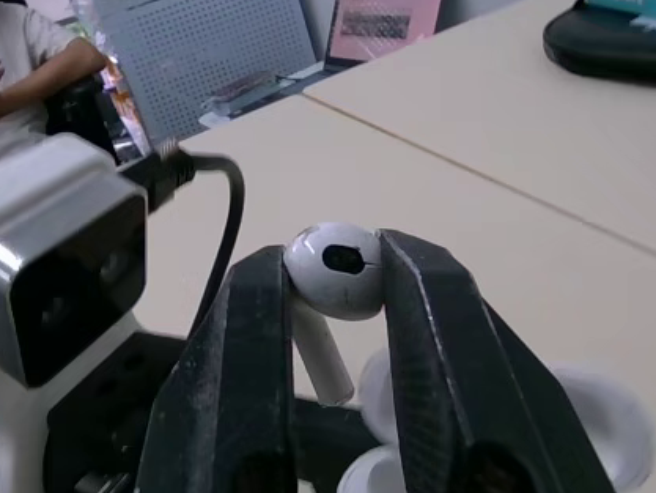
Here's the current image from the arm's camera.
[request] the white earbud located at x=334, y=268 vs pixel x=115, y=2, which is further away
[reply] Pixel x=115, y=2
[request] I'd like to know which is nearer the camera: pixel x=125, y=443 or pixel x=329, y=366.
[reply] Pixel x=329, y=366
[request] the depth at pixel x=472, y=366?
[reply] 0.068 m
